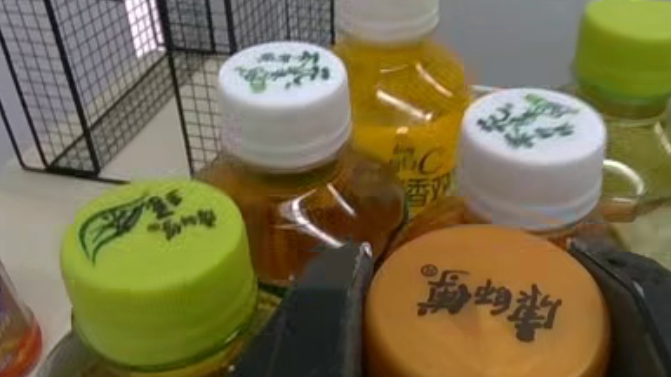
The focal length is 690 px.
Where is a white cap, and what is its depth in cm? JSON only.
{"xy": [531, 143], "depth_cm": 13.2}
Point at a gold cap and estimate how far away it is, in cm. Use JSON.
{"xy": [487, 322], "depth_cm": 8.0}
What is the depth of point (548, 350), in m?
0.076
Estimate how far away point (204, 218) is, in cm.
10.3
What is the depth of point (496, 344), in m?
0.077
